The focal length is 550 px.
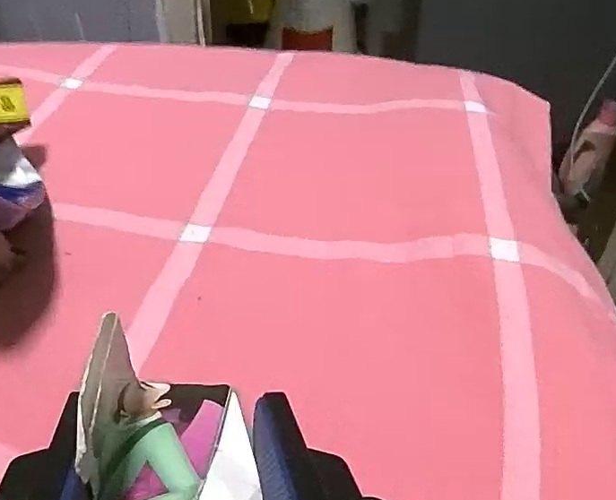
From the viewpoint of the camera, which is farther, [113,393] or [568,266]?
[568,266]

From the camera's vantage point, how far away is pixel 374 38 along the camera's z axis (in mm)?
1357

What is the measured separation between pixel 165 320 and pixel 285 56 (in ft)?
0.691

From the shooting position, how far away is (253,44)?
1.545 meters

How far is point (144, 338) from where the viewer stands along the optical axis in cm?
14.9

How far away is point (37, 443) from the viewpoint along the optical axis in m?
0.117

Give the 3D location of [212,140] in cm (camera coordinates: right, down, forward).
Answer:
(-4.1, -4.9, 23.8)

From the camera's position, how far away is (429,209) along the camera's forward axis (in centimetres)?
19.3

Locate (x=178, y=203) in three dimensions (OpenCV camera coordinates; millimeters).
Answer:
(-48, -17, 203)

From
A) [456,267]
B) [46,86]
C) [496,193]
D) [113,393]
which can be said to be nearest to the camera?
[113,393]

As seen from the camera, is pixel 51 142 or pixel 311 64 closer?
pixel 51 142

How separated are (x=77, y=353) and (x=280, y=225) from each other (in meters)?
0.084

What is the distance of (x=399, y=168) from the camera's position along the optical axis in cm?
21.6

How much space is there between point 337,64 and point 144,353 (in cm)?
21.9

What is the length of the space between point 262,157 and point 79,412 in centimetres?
15.2

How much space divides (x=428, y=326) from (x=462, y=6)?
0.925 meters

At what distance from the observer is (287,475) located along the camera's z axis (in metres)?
0.090

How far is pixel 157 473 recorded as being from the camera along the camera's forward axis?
11.1 cm

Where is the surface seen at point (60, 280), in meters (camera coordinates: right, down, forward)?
(-0.079, 0.010, 0.165)

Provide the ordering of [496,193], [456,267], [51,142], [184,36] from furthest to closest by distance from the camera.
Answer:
[184,36], [51,142], [496,193], [456,267]

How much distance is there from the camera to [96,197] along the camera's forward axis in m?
0.201

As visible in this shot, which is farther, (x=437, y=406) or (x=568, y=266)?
(x=568, y=266)

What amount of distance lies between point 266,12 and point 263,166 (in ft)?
4.640
